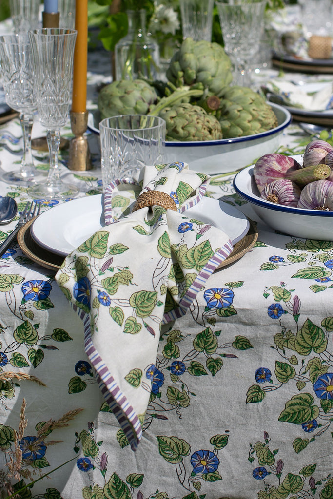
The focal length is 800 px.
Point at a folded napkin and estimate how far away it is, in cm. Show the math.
Position in the image: (140, 279)
Endpoints: (131, 448), (169, 164)
Size in the image = √((169 − 131)² + (448 − 164)²) = 287 px
Physical size ≈ 32.5 cm
Depth = focal length × physical size ÷ size in the image = 800 × 32.5 ÷ 287 = 90.6 cm
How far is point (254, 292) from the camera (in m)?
0.934
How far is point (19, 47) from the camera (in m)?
1.229
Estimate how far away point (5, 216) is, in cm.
111.2
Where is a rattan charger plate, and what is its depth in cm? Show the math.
Position in the image: (57, 260)
Endpoints: (21, 248), (255, 242)
Size in the image = √((255 − 21)² + (248 − 242)²) = 234 px
Physical size ≈ 28.8 cm
Depth = focal length × physical size ÷ size in the image = 800 × 28.8 ÷ 234 = 98.5 cm
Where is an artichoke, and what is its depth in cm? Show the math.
Position in the image: (242, 111)
Endpoints: (205, 102), (277, 123)
Size in the image = √((277 − 205)² + (123 − 102)²) = 75 px
Physical size ≈ 12.7 cm
Depth = focal length × physical size ÷ size in the image = 800 × 12.7 ÷ 75 = 135.5 cm
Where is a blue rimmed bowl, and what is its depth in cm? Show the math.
Position in the image: (220, 148)
Endpoints: (90, 130), (279, 144)
Size in the image = √((279 − 90)² + (144 − 130)²) = 190 px
Physical size ≈ 30.7 cm
Depth = focal length × physical size ÷ size in the image = 800 × 30.7 ÷ 190 = 129.3 cm
